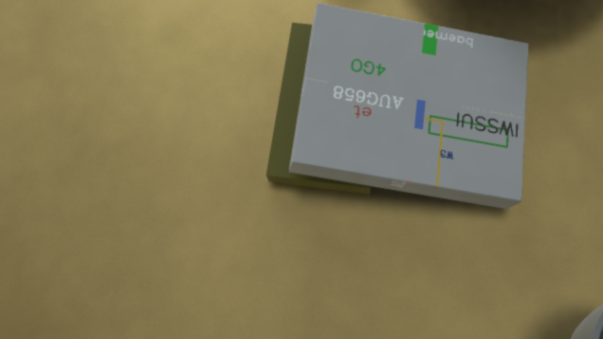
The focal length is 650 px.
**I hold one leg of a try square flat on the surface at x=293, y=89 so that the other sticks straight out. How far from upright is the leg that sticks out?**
0°

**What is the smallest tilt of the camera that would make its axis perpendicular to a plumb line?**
73°

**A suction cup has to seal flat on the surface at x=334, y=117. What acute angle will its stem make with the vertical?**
10°

